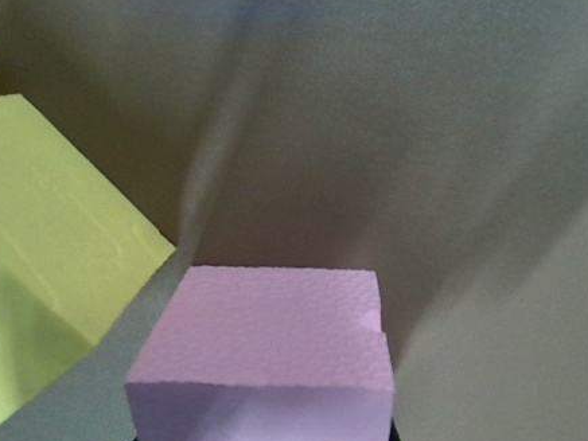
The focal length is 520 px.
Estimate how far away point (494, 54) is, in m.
0.141
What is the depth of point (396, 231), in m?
0.162
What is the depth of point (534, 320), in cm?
17.1
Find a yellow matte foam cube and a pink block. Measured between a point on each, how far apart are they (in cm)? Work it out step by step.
Yellow matte foam cube: at (11, 254), depth ≈ 10.9 cm
Pink block: at (259, 382), depth ≈ 11.3 cm
Difference in the image plane ≈ 5.9 cm
Depth difference = 11.3 - 10.9 = 0.4 cm
Distance = sqrt(difference in the image plane^2 + depth difference^2) = sqrt(5.9^2 + 0.4^2) = 5.9 cm
